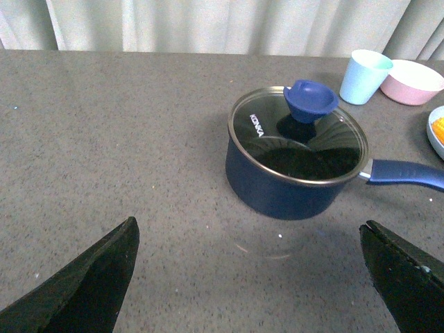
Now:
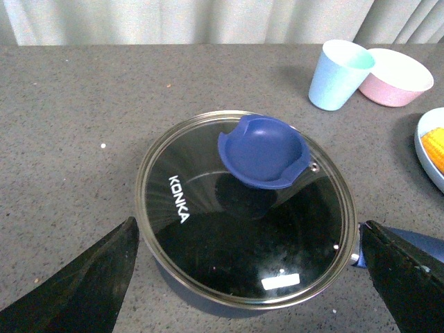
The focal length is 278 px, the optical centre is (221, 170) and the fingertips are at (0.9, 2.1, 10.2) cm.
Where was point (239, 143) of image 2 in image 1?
[296, 93]
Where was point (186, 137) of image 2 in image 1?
[257, 100]
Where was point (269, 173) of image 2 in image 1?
[314, 108]
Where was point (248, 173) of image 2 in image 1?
[302, 106]
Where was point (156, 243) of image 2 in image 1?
[242, 148]
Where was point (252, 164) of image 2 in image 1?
[303, 103]
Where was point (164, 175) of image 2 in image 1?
[246, 114]
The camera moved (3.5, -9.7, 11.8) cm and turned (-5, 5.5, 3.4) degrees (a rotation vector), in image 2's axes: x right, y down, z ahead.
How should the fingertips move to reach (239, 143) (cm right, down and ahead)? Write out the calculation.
In image 1: (296, 93)
Lens distortion: small
With the camera's turn undone = (296, 93) rotated by (5, -5.5, -3.4) degrees = (264, 64)
Shift in y = 64 - 143 = -79 px
Pixels from centre = 64 - 170 = -106 px
Depth = (focal length * move down - pixels from centre * move ahead) / shift = (278 * (-9.7) - (-106) * 11.8) / (-79) = (-2696.6 - (-1250.8)) / (-79) = -1445.8 / (-79) = 18.3 cm
Right of the camera = (x - centre x) * depth / focal length = (239 - 221) * 18.3 / 278 = 1.2 cm
Down from the camera = (y - centre y) * depth / focal length = (143 - 170) * 18.3 / 278 = -1.8 cm
Offset = (right, down, depth) - fingertips = (1.2, -1.8, 18.3) - (0.9, 2.1, 10.2) = (0.3, -3.9, 8.1) cm
Between the fingers? no
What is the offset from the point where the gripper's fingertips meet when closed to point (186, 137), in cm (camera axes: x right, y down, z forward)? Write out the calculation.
In image 1: (257, 100)
Lens distortion: small
With the camera's turn undone = (257, 100) rotated by (5, -5.5, -3.4) degrees = (226, 73)
Shift in y = 73 - 137 = -64 px
Pixels from centre = 73 - 170 = -97 px
Depth = (focal length * move down - pixels from centre * move ahead) / shift = (278 * (-9.7) - (-97) * 11.8) / (-64) = (-2696.6 - (-1144.6)) / (-64) = -1552 / (-64) = 24.2 cm
Right of the camera = (x - centre x) * depth / focal length = (186 - 221) * 24.2 / 278 = -3.0 cm
Down from the camera = (y - centre y) * depth / focal length = (137 - 170) * 24.2 / 278 = -2.9 cm
Offset = (right, down, depth) - fingertips = (-3.0, -2.9, 24.2) - (0.9, 2.1, 10.2) = (-3.9, -5.0, 14.0) cm
Between the fingers? no
